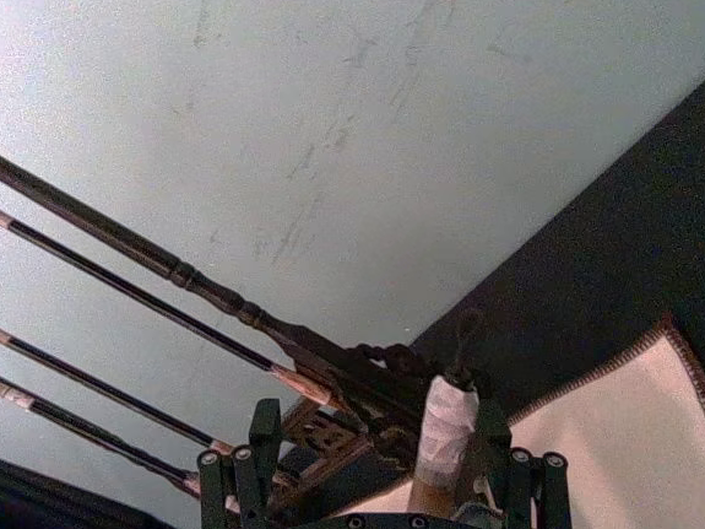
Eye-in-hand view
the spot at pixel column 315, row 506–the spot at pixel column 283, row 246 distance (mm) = 255
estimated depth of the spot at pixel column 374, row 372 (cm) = 27.8
